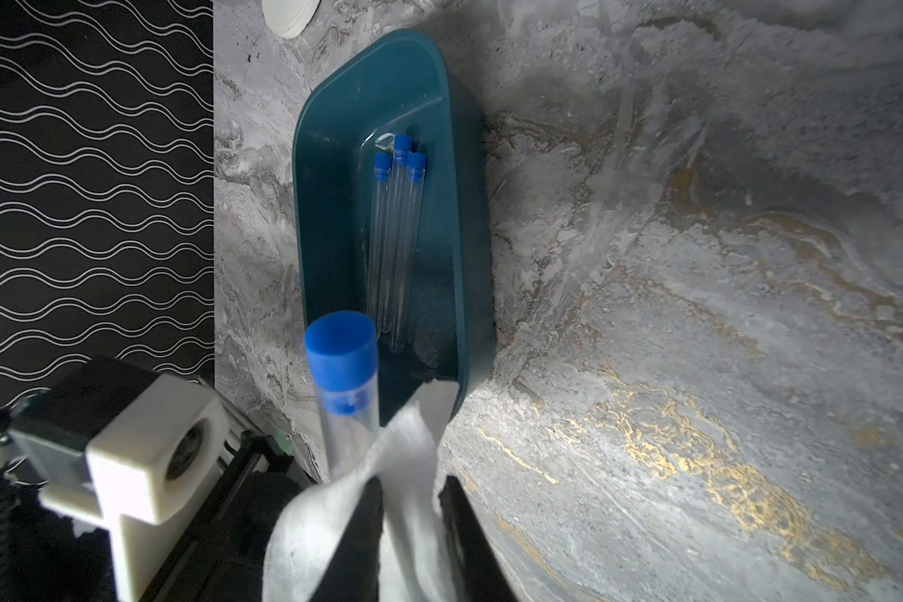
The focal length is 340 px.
Query: Tool tip moves 50 cm along its heading. Still short of the teal tray @ (378,86) afterwards?
1) Yes 2) No
Result: 2
Query: L/R offset to the white cloth @ (405,481) from the tips in cm?
Result: Left 0.3 cm
Query: The teal tray @ (378,86) — how much sideways and how much up or down to line up?
1) right 2.9 cm, then down 10.8 cm 2) right 2.9 cm, then up 10.8 cm 3) left 2.9 cm, then up 10.8 cm 4) left 2.9 cm, then down 10.8 cm
Result: 3
Query: What is the vertical displacement of the white cloth @ (405,481) from the gripper axis in the tool frame in cm?
Result: Up 1.2 cm
